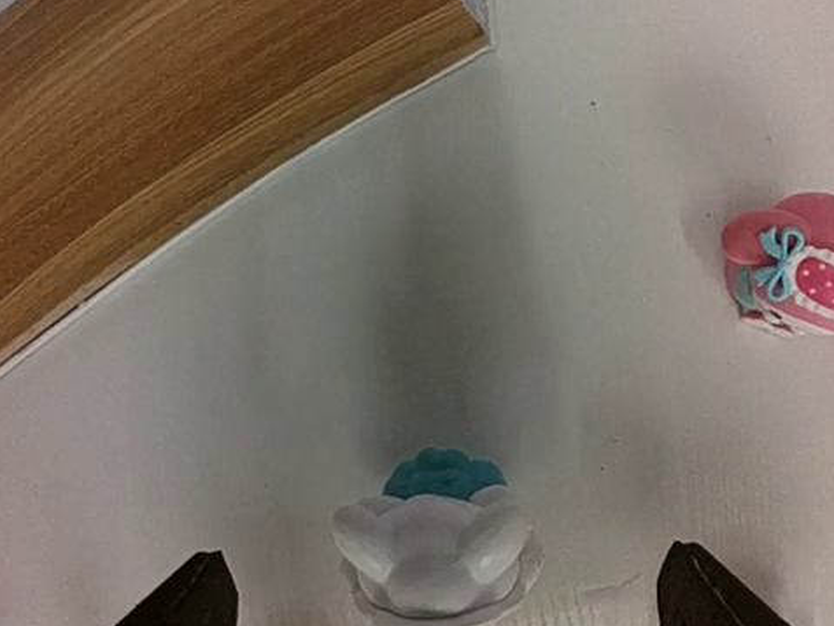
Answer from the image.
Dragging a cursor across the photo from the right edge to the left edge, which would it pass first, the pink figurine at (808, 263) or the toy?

the pink figurine

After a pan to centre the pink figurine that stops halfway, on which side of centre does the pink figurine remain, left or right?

right

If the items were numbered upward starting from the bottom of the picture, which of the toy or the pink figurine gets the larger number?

the pink figurine

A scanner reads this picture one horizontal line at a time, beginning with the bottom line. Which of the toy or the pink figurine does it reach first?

the toy

